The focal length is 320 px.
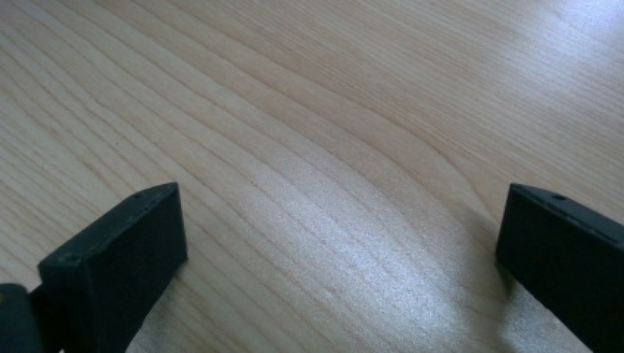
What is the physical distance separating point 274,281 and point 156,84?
3.52 inches

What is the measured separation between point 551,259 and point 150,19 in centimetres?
16.8

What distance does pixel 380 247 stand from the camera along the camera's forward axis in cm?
9.8

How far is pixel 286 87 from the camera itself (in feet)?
0.410

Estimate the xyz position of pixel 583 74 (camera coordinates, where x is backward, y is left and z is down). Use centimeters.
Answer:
(-12.9, -11.0, -4.1)

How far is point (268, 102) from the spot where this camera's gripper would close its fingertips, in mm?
44

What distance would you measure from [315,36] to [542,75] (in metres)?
0.094

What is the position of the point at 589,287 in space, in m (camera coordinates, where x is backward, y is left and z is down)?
(-0.061, -0.054, 0.022)

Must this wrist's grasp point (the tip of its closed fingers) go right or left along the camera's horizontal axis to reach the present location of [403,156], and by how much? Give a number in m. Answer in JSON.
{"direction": "right", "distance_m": 0.024}

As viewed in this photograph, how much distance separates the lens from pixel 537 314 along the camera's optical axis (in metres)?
0.091

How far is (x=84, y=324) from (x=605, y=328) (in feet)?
0.304

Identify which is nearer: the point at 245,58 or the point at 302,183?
the point at 302,183

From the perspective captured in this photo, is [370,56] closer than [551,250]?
No

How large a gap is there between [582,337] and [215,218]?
0.095 meters

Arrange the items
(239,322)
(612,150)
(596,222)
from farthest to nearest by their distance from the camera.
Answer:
(612,150) → (239,322) → (596,222)

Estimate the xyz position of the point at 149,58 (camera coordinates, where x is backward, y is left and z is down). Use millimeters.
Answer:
(-131, 67, -49)

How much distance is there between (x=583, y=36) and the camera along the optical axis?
13.8 cm

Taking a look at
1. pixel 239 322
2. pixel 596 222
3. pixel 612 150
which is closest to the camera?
pixel 596 222

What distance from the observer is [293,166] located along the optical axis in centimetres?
11.0

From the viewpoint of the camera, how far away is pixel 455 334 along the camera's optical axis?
0.291 ft

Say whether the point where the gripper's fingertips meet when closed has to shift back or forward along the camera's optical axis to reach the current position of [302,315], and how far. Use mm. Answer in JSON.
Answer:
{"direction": "back", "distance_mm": 22}

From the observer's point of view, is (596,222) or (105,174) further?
(105,174)

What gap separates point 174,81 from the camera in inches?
4.96

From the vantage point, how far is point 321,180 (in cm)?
10.8

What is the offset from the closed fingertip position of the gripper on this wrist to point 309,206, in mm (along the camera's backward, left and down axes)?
(8, 9, 3)

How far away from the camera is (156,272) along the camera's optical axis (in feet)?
0.227

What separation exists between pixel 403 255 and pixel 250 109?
0.074 meters
